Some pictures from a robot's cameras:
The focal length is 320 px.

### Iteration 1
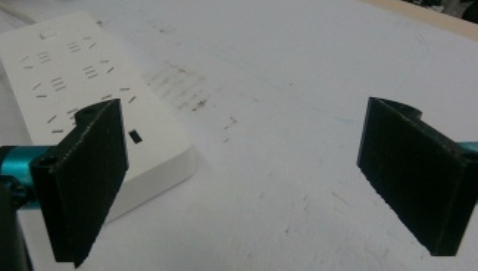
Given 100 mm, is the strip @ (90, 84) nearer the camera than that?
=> Nope
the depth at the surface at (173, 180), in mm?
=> The camera is 206 mm from the surface at (173, 180).

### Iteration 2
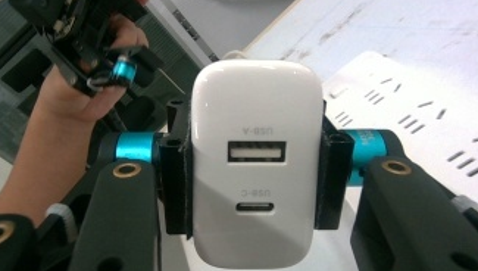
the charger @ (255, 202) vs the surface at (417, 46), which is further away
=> I'd go with the surface at (417, 46).
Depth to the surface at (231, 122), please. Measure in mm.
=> About 84 mm from the camera.

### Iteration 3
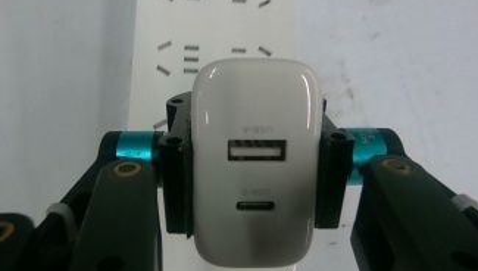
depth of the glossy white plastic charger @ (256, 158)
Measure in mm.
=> 87 mm.
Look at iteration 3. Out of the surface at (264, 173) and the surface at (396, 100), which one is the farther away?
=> I think the surface at (396, 100).
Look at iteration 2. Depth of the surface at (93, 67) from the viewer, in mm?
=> 234 mm from the camera.
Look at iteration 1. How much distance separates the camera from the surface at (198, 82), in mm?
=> Close to 286 mm.
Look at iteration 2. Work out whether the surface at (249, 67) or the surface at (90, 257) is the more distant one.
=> the surface at (249, 67)
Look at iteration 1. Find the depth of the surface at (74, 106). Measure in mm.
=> I'd say 218 mm.
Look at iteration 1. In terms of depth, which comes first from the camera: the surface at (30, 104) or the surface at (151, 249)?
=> The nearer one is the surface at (151, 249).
